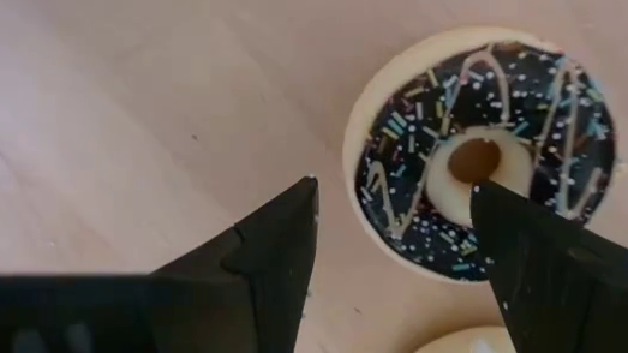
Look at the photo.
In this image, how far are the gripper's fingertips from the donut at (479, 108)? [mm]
approximately 34 millimeters
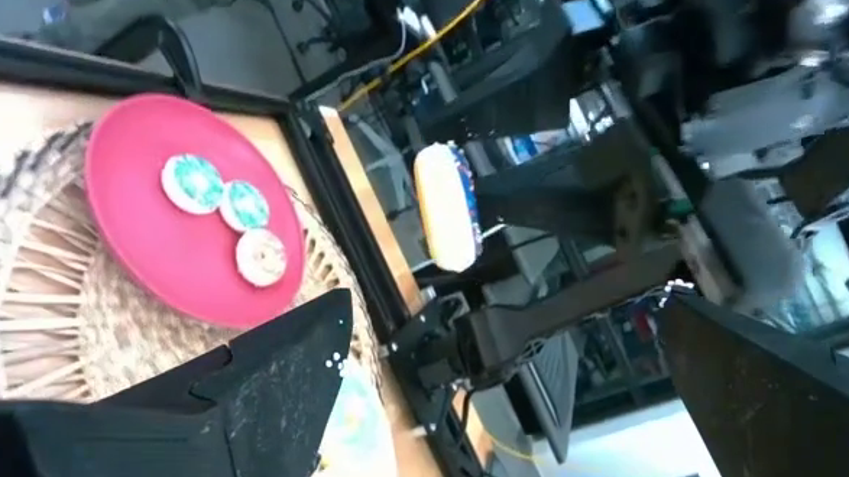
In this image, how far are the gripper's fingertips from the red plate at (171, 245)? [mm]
approximately 314 millimeters
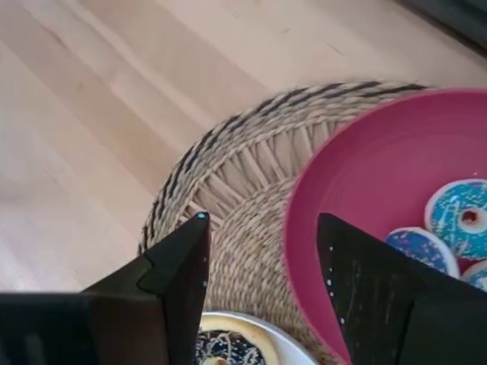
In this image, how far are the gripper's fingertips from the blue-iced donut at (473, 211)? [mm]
approximately 158 millimeters
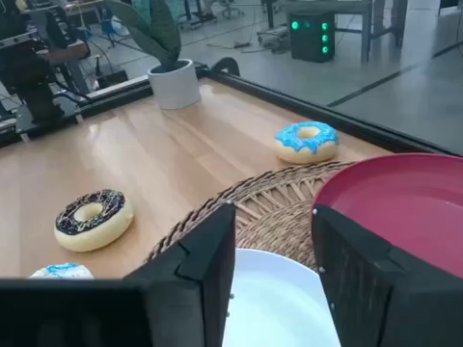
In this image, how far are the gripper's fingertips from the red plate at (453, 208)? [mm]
approximately 249 millimeters
